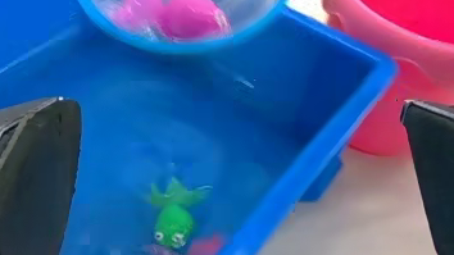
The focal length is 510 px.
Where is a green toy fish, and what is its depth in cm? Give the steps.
Pixel: (175, 222)
Edge pixels: (150, 202), (193, 219)
Apparent span = √((193 − 150)² + (219 − 202)²) = 46 px
True span ≈ 2.2 cm
Depth = focal length × true span ÷ apparent span = 510 × 2.2 ÷ 46 = 24.4 cm
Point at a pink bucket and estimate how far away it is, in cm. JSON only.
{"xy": [448, 30], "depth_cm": 32.4}
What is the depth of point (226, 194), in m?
0.25
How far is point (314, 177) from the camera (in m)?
0.19
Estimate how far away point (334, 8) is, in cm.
28.4
